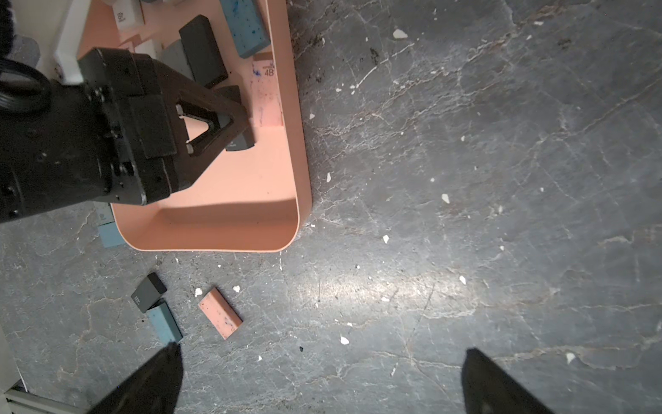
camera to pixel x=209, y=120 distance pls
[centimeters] ~19.0 centimeters
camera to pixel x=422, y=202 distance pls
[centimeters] ~20.5 centimeters
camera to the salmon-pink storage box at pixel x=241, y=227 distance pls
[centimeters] ~25.6 centimeters
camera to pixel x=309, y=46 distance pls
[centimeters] ~20.5 centimeters
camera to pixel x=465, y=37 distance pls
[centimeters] ~17.4 centimeters
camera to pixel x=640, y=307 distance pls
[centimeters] ~18.1 centimeters
